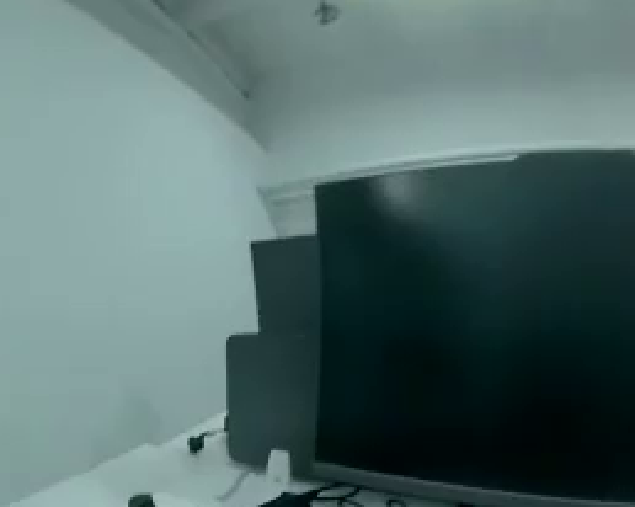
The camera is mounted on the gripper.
| camera range gap point <424, 33> over point <227, 6> | 0.7 m |
| camera range gap point <200, 171> over point <134, 367> | 0.9 m |
| camera range gap point <225, 331> over point <75, 198> | 1.1 m |
| camera-to-point <77, 40> distance | 1.4 m |
| point <134, 367>–point <225, 331> distance | 0.9 m |
| true distance point <200, 171> to point <77, 40> | 1.1 m |
